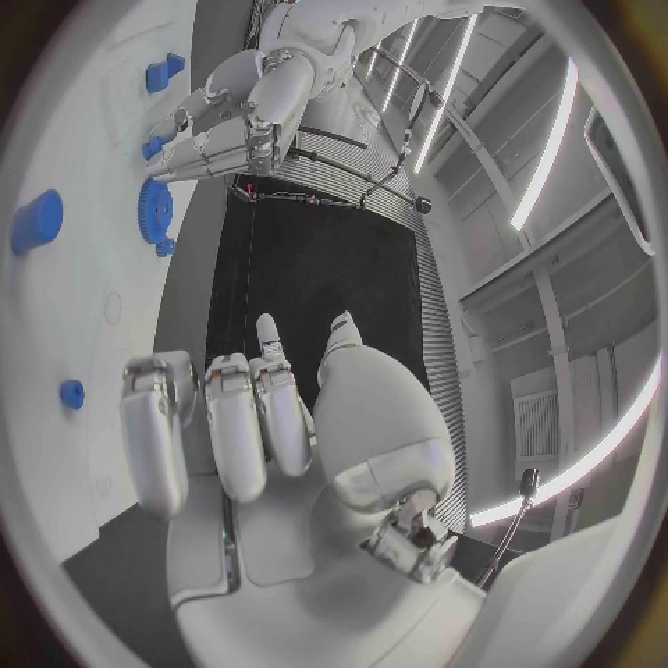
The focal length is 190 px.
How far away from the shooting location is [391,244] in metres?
1.272

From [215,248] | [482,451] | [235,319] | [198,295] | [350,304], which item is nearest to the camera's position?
[198,295]

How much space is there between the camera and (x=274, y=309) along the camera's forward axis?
2.908 ft

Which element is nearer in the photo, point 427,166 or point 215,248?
point 215,248

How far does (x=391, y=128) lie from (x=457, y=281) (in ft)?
7.097

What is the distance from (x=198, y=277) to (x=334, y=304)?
0.724 metres

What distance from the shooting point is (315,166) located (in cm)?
108.0

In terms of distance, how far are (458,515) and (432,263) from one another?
78.67 inches

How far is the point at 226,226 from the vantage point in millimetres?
805

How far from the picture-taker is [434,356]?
138.3cm

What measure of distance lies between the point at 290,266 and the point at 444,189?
2888 mm

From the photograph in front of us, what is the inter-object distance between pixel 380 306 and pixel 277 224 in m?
0.722

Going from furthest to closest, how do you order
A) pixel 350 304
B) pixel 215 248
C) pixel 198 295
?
pixel 350 304 > pixel 215 248 > pixel 198 295

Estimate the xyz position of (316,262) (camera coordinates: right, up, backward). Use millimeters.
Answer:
(-63, 314, -1009)

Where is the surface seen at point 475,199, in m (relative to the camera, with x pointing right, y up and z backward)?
(2.027, 1.475, -1.862)

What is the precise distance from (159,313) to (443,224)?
2.810 meters

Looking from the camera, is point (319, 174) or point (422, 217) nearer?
point (319, 174)

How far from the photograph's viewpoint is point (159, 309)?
197 mm

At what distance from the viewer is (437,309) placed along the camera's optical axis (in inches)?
60.78

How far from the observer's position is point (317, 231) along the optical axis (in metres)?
1.035

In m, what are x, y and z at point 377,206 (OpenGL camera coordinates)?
(0.419, 0.855, -1.416)

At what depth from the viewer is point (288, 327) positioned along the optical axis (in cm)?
90.1
